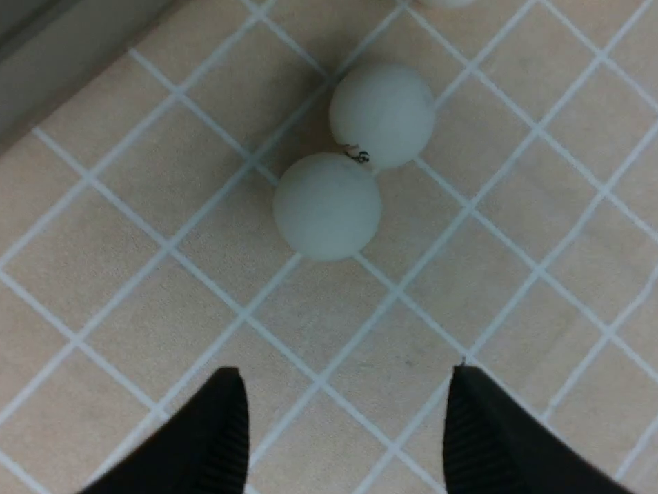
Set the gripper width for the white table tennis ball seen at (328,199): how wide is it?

around 3.9 cm

